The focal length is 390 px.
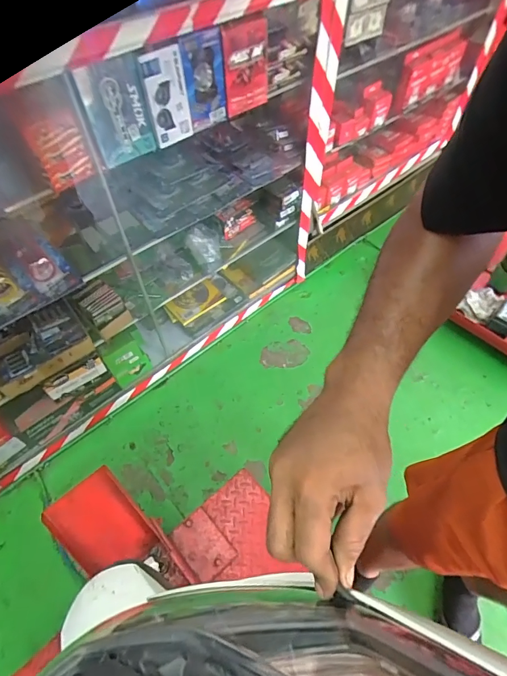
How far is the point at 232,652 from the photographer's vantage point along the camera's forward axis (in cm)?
23.5

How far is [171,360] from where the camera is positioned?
1.40 metres

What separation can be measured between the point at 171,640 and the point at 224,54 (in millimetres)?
1016

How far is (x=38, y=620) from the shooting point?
41.59 inches

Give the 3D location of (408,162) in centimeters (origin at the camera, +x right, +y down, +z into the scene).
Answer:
(68.4, -77.4, 170.5)

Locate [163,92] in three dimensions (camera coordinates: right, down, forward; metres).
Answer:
(-0.186, -0.510, 0.803)

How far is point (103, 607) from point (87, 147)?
78.9 centimetres

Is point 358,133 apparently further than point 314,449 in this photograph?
Yes

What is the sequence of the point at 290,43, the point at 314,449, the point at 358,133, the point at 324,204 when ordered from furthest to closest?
the point at 324,204
the point at 358,133
the point at 290,43
the point at 314,449

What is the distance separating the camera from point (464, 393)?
1361 millimetres

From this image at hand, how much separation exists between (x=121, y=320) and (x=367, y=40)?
1067mm

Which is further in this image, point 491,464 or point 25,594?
point 25,594

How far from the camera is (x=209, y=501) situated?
1.03m

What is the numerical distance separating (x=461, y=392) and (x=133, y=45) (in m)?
1.36

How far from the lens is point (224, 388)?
1390 mm

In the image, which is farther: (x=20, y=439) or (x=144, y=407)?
(x=144, y=407)

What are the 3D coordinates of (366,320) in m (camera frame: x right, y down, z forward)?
(0.093, -0.014, 0.318)

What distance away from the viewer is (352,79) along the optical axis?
52.58 inches

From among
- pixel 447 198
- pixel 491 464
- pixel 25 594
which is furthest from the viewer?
pixel 25 594

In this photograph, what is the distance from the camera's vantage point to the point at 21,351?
109.4cm

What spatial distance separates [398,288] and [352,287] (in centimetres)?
138.2

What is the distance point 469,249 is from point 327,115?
3.283ft

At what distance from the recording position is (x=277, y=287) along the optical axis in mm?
1595
